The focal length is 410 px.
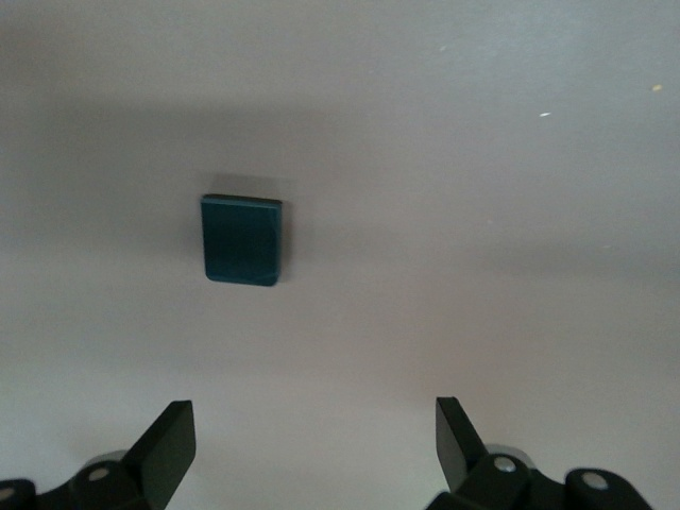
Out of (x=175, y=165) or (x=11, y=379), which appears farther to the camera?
(x=11, y=379)

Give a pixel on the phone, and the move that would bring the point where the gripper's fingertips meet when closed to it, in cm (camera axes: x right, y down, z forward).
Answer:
(245, 239), offset (-7.7, -7.5, 20.8)

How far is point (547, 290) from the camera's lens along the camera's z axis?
392 mm

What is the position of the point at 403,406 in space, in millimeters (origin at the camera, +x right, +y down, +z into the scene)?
(68, 169, 462)

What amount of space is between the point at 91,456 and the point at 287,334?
33.8 cm

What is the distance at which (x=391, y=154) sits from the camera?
352mm

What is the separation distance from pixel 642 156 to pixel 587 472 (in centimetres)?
33.3

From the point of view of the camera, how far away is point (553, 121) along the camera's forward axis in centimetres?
33.2

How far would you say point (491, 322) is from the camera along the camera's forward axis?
0.411 m

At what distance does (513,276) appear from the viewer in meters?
0.389

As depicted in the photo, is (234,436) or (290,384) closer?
(290,384)

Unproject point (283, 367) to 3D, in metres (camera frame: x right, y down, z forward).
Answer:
(-0.066, 0.122, 0.454)

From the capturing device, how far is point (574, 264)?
0.379 metres

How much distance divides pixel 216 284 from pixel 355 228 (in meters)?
0.154

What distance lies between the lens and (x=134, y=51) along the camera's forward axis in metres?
0.335

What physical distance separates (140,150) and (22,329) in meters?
0.266

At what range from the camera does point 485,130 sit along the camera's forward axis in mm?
339

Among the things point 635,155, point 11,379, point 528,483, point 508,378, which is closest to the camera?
point 528,483
